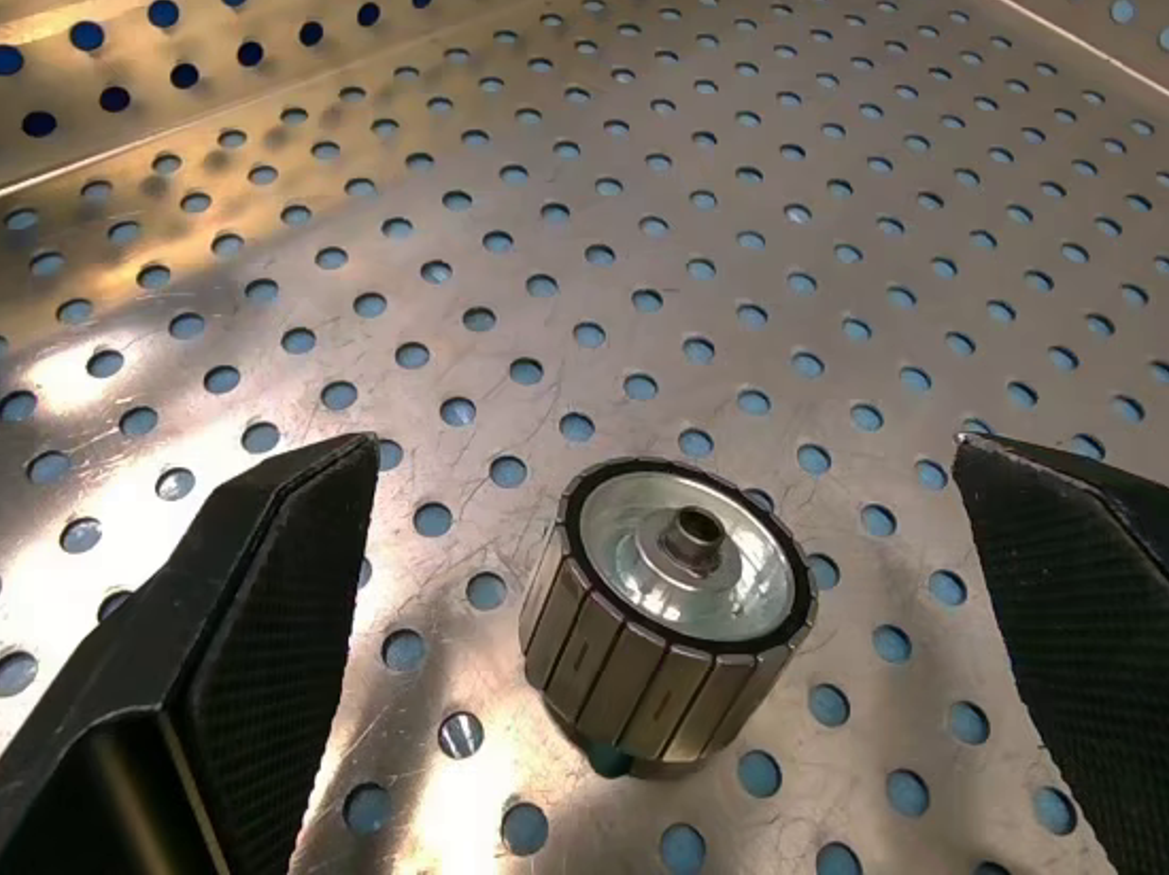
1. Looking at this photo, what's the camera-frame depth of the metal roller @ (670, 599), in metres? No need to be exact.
0.10 metres.
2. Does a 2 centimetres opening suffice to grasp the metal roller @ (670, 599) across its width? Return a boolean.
False
